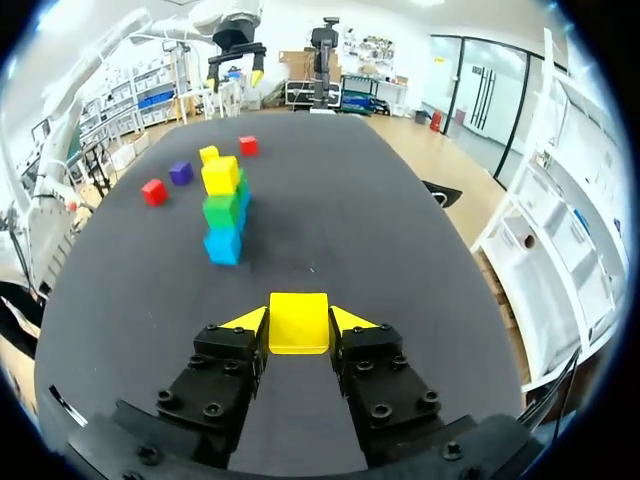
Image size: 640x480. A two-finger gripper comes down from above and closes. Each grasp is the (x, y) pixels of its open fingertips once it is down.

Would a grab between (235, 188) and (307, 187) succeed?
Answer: No

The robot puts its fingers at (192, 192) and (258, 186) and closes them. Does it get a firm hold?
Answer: Yes

